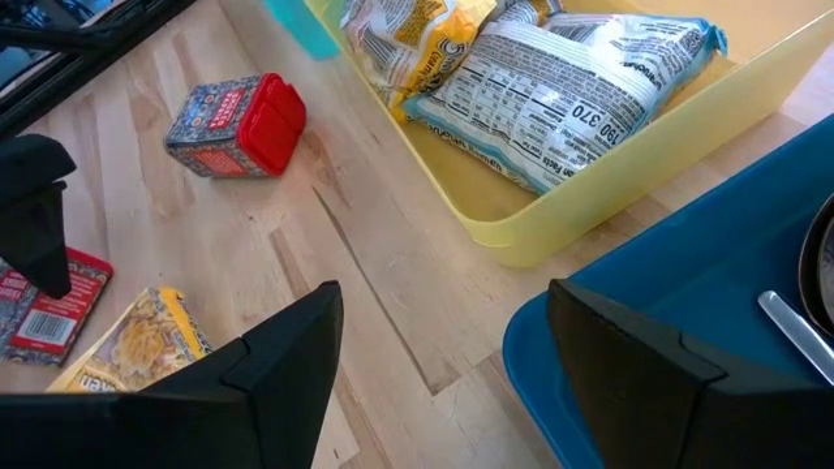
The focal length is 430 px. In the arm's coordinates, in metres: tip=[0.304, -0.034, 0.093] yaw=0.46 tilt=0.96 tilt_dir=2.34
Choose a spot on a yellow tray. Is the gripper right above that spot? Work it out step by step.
Yellow tray: pixel (523, 226)
Spot straight below the gripper: (492, 342)
Gap right in the picture ≈ 0.014 m
Gap up in the picture ≈ 0.047 m
Picture right, in the arm's axes = (cos(yaw), sin(yaw)) = (cos(0.46), sin(0.46)) = (0.896, 0.444)
Picture up, in the arm's axes = (-sin(yaw), cos(yaw)) = (-0.444, 0.896)
Move = gap right · picture right + gap up · picture up = 0.014 · (0.896, 0.444) + 0.047 · (-0.444, 0.896) = (-0.008, 0.048) m
Target = tip + move = (0.304, -0.034) + (-0.008, 0.048) = (0.296, 0.014) m
Distance to move = √((-0.008)² + 0.048²) = 0.049 m
Lined up (within 0.02 m)? 0.049 ≥ 0.02, so no
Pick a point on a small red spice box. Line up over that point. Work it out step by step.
Small red spice box: pixel (232, 136)
Spot straight below the gripper: (492, 342)
Gap right in the picture ≈ -0.164 m
Gap up in the picture ≈ 0.158 m
Picture right, in the arm's axes = (cos(yaw), sin(yaw)) = (cos(0.46), sin(0.46)) = (0.896, 0.444)
Picture up, in the arm's axes = (-sin(yaw), cos(yaw)) = (-0.444, 0.896)
Move = gap right · picture right + gap up · picture up = -0.164 · (0.896, 0.444) + 0.158 · (-0.444, 0.896) = (-0.217, 0.069) m
Target = tip + move = (0.304, -0.034) + (-0.217, 0.069) = (0.087, 0.035) m
Distance to move = √((-0.217)² + 0.069²) = 0.228 m
Lined up already (within 0.02 m)? 0.228 ≥ 0.02, so no
